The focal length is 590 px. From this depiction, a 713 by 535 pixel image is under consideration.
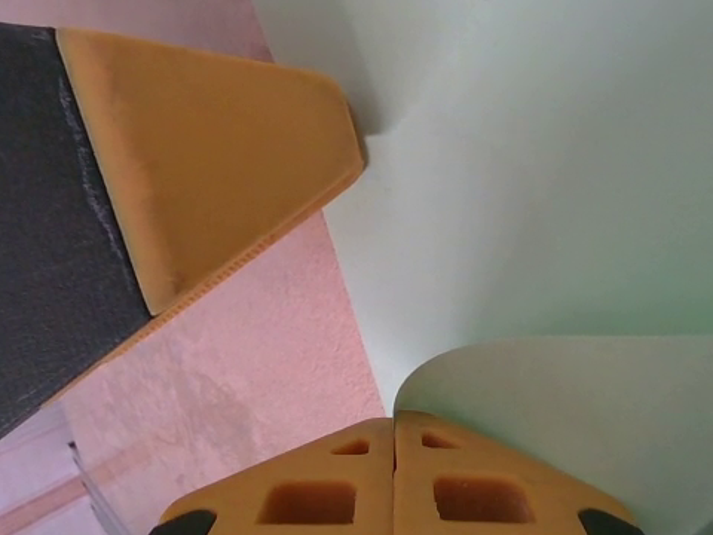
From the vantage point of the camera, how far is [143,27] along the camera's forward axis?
154 millimetres

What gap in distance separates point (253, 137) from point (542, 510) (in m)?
0.058

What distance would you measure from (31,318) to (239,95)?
38 mm

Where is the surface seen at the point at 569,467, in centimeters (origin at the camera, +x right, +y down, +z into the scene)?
(2.9, 2.7, 7.9)

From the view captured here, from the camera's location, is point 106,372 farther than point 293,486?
Yes

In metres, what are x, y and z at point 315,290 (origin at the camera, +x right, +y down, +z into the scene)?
(-0.009, 0.005, 0.131)

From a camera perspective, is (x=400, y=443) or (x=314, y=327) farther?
(x=314, y=327)

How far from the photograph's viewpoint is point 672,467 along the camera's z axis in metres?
0.070

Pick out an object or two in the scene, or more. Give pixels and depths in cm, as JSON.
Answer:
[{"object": "paper", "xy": [636, 399], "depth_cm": 7.1}]

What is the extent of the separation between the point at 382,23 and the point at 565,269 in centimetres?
4.6

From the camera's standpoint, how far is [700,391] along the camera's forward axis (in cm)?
6.6

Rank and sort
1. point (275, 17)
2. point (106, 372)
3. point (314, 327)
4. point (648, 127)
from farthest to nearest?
point (106, 372) > point (314, 327) > point (275, 17) > point (648, 127)

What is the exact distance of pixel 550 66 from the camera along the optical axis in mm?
68

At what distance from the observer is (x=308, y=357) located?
0.476ft

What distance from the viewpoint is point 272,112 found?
0.082 metres

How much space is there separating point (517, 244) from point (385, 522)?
0.040 metres

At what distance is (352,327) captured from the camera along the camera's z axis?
0.124 meters

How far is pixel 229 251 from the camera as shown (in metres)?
0.076
